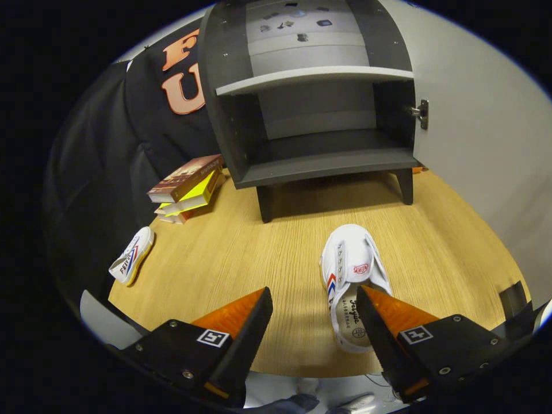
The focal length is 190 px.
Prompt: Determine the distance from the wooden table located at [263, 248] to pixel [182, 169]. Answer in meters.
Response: 0.482 meters

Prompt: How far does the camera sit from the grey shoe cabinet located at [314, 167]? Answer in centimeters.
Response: 33.0 centimeters

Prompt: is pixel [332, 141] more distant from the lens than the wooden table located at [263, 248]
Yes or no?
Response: Yes

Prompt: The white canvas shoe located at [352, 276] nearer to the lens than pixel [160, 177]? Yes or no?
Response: Yes

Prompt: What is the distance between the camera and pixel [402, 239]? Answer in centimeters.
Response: 28.3 centimeters

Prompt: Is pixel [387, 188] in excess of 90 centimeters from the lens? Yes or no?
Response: No

